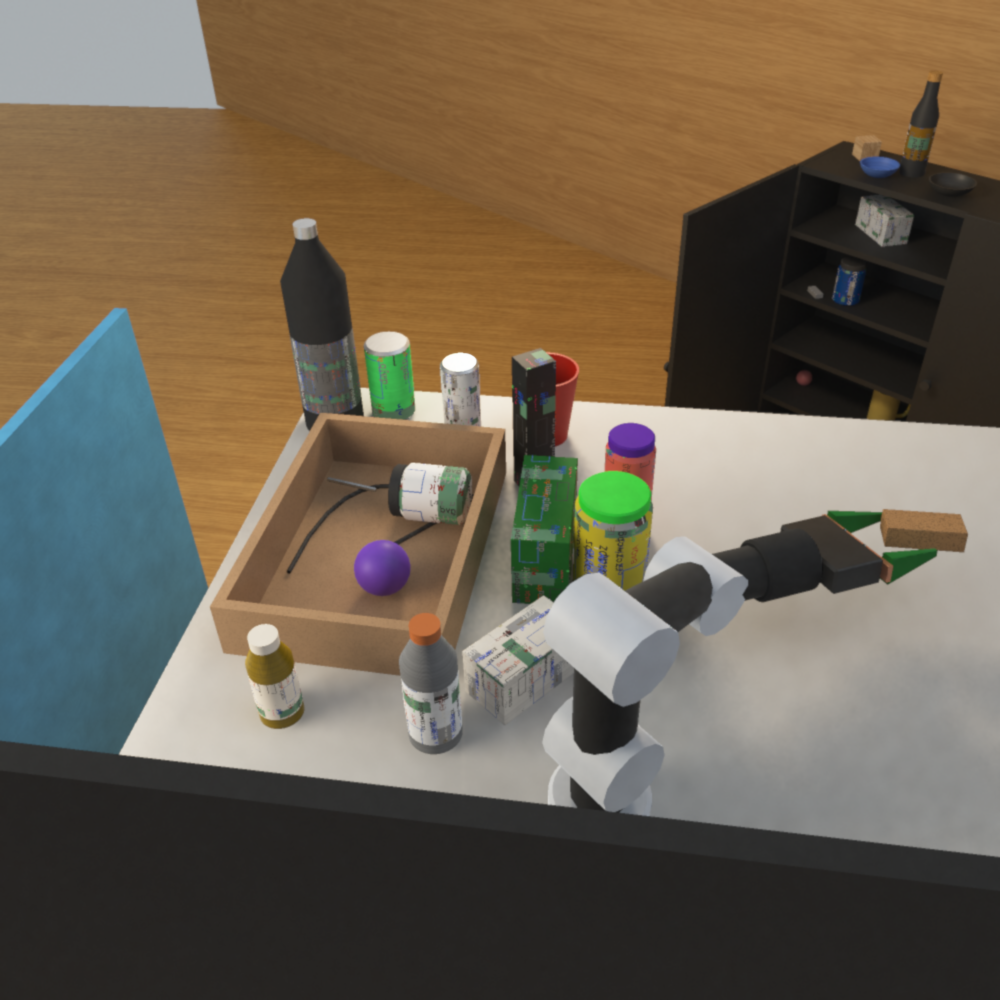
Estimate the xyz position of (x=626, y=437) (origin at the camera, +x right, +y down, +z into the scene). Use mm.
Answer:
(150, -74, 1164)

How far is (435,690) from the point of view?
37.09 inches

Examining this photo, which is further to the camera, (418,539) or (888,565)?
(418,539)

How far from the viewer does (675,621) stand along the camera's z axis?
0.866 metres

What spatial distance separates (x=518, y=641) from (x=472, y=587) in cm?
16.7

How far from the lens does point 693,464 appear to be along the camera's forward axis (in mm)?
1371

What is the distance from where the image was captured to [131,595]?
161.5 centimetres

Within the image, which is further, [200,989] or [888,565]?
[888,565]

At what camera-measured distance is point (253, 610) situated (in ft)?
3.492

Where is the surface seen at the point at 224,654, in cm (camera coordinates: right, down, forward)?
(-31.3, 17.6, 111.6)

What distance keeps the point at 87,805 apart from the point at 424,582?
63.3 centimetres

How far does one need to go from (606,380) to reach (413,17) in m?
1.997

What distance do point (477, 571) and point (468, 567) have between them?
65mm

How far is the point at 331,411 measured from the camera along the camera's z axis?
1.414 m

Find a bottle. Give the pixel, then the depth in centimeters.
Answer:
(273, 678), 98.4 centimeters

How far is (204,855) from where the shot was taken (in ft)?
1.984

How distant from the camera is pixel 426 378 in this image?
328.8 cm

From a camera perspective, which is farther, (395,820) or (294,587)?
(294,587)
